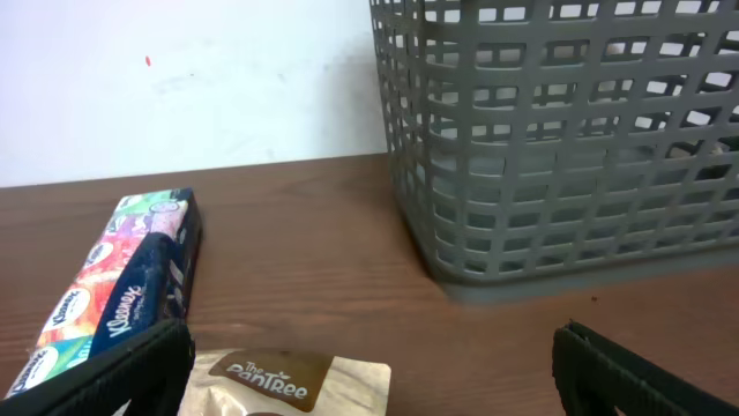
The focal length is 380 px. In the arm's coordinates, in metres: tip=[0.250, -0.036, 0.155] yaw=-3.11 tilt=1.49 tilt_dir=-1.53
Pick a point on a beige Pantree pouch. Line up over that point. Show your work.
Beige Pantree pouch: at (289, 381)
Where the gripper would land: below the image
Error right in the image ≈ -0.056 m
Error up in the image ≈ 0.086 m
Image right, in the arm's axes = (cos(yaw), sin(yaw)) = (cos(-3.11), sin(-3.11)) = (-1.000, -0.032)
Image up, in the arm's axes = (-sin(yaw), cos(yaw)) = (0.032, -1.000)
Move = error right × image right + error up × image up = -0.056 × (-1.000, -0.032) + 0.086 × (0.032, -1.000) = (0.059, -0.084) m
New position = tip + move = (0.250, -0.036) + (0.059, -0.084) = (0.309, -0.120) m
Distance to move = √(0.059² + (-0.084)²) = 0.103 m
Lined up already (within 0.02 m)? 0.103 ≥ 0.02, so no
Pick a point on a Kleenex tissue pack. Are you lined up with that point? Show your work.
Kleenex tissue pack: at (110, 288)
Where the gripper would land: below the image
Error right in the image ≈ -0.198 m
Error up in the image ≈ 0.142 m
Image right, in the arm's axes = (cos(yaw), sin(yaw)) = (cos(-3.11), sin(-3.11)) = (-1.000, -0.032)
Image up, in the arm's axes = (-sin(yaw), cos(yaw)) = (0.032, -1.000)
Move = error right × image right + error up × image up = -0.198 × (-1.000, -0.032) + 0.142 × (0.032, -1.000) = (0.203, -0.136) m
New position = tip + move = (0.250, -0.036) + (0.203, -0.136) = (0.453, -0.172) m
Distance to move = √(0.203² + (-0.136)²) = 0.244 m
Lined up (within 0.02 m)? 0.244 ≥ 0.02, so no
